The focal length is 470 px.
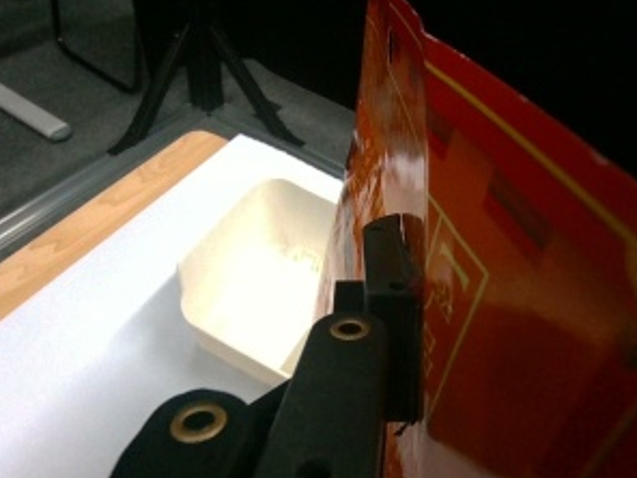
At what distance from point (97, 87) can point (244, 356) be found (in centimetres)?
157.6

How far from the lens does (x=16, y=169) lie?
136.4 centimetres

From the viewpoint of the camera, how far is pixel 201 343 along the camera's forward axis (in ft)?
1.279

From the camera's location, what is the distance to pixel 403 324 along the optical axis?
82 mm

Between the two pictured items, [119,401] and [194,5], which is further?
[194,5]

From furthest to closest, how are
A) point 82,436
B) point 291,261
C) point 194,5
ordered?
point 194,5, point 291,261, point 82,436

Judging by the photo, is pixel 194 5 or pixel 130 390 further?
pixel 194 5

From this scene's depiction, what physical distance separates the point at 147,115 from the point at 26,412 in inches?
47.44

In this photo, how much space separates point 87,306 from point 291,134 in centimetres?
118.3

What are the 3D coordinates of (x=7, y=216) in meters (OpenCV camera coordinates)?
(-0.786, -0.057, 1.255)

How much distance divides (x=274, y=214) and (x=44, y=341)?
0.700 feet

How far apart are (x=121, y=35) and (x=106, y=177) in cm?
79.5

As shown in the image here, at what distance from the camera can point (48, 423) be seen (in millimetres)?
355

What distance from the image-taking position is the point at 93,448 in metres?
0.347

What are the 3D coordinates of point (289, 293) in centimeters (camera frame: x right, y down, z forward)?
(-2.6, 5.2, 44.3)

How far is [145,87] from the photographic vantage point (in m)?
1.550

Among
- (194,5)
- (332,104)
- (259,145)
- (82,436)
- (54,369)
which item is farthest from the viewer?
(332,104)

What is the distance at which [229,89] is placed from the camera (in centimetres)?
168.3

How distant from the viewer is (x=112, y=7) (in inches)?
78.53

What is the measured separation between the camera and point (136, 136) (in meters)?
1.437

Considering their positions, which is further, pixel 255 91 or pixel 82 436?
pixel 255 91

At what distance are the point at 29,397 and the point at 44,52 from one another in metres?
1.755

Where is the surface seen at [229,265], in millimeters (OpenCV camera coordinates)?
(-77, 24, 420)
